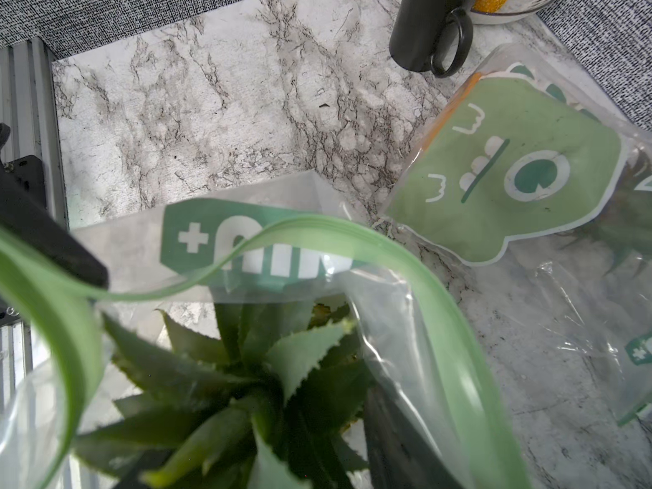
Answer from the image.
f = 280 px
[request] Along the approach direction, how far is the black mug at column 429, row 21 past the fingertips? No need to be exact.
[reply] Something like 35 cm.
[request] How do I reposition the tool tip sideways and up or down so it's aimed at the black mug at column 429, row 21? No need to be exact.
[reply] Needs 17 cm right and 16 cm up to point at the black mug at column 429, row 21.
